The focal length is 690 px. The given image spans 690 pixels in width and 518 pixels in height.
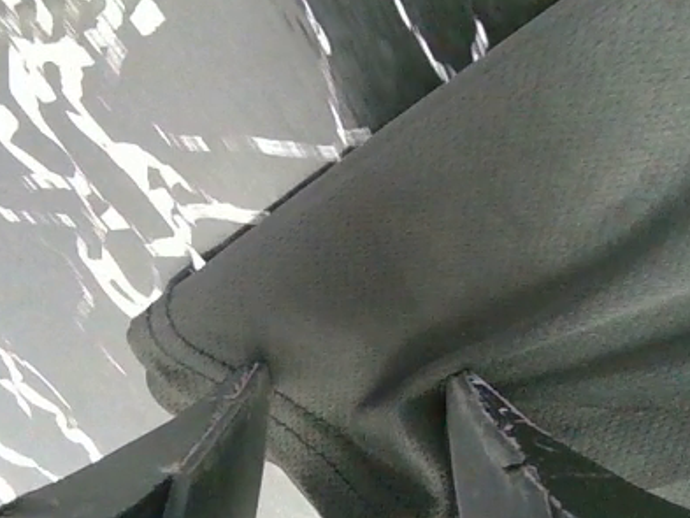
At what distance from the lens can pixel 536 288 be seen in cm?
13.1

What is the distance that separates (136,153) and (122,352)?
0.056 meters

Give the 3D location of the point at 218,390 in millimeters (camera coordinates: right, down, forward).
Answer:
(-22, 23, 121)

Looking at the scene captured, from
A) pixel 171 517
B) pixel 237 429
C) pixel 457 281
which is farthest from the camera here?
pixel 457 281

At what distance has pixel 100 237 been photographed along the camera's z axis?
0.158 m

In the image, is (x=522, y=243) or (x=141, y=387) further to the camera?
(x=141, y=387)

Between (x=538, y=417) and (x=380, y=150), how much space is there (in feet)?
0.214

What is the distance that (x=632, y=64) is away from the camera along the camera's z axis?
11.0 centimetres

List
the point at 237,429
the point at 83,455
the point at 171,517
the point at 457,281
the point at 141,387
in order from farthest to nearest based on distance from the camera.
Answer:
the point at 83,455 → the point at 141,387 → the point at 457,281 → the point at 237,429 → the point at 171,517

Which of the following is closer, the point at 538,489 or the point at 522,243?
the point at 538,489

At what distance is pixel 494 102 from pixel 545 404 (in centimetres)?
6.4

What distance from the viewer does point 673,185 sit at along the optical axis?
0.379ft

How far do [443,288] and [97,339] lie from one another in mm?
92

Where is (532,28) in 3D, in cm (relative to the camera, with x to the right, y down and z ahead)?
(3.0, -3.7, 11.1)

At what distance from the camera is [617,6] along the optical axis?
0.349 feet

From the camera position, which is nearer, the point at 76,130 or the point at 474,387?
the point at 474,387

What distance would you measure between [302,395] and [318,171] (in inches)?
2.06

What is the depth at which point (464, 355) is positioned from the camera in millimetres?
140

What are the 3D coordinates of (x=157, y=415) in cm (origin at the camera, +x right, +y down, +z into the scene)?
(-5.0, 4.2, 18.2)

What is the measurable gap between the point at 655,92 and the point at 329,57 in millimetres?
56

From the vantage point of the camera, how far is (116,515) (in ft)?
0.213

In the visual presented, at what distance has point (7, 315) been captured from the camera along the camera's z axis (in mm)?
179

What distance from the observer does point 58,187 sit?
155mm
